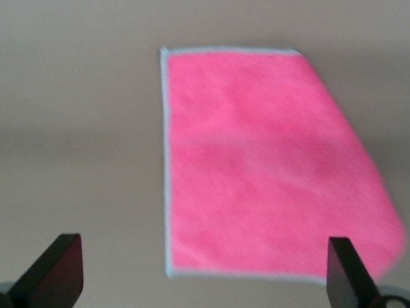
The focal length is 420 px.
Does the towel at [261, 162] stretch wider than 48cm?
No

